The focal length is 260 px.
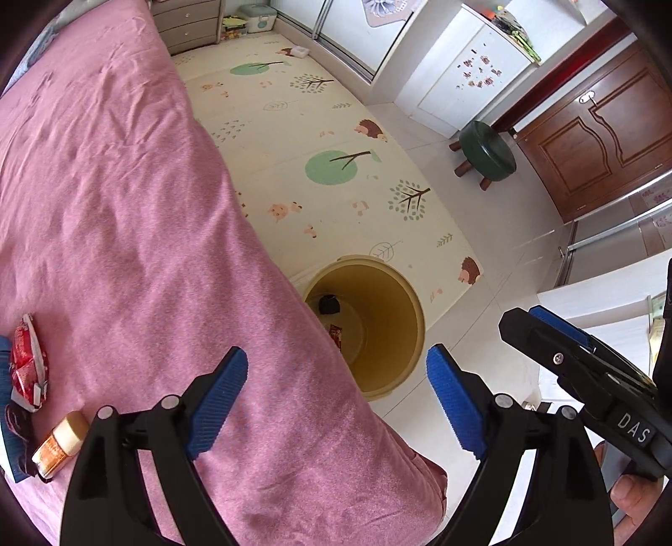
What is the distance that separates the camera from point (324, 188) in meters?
0.86

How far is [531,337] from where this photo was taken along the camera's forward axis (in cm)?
10.1

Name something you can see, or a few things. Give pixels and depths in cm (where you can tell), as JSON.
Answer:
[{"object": "pink bedspread", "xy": [125, 209], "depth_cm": 18.1}, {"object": "orange label", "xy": [60, 444]}]

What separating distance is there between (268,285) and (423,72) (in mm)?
1316

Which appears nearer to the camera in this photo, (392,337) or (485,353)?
(392,337)

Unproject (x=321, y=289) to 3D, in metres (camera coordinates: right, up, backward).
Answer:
(-0.041, -0.023, -0.693)

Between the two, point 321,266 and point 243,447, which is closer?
point 243,447

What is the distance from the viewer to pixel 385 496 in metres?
0.18

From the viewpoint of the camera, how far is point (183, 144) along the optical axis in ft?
0.72

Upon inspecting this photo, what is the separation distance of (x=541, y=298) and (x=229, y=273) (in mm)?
1603

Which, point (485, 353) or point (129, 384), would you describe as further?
point (485, 353)

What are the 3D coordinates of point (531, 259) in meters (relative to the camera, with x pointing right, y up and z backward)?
(1.172, 0.126, -1.230)

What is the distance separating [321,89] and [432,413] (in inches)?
58.44

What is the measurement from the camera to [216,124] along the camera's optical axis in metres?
0.79

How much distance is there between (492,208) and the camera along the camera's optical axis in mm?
1191

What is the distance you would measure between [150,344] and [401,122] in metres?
1.39

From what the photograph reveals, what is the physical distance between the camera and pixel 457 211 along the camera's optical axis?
1.07 meters

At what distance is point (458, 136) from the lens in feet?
3.93
